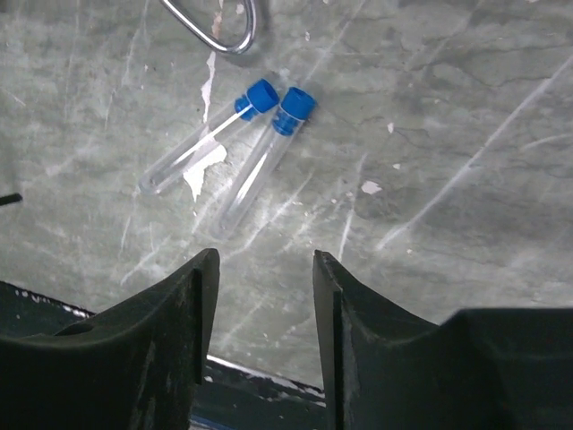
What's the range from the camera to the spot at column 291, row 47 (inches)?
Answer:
~6.5 in
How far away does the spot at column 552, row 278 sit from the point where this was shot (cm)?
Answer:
~18.3 cm
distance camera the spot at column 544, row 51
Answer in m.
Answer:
~0.148 m
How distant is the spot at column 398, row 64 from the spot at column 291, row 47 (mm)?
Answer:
~45 mm
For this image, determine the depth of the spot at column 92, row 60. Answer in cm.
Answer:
~18.3 cm
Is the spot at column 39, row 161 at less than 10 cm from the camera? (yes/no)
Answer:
No
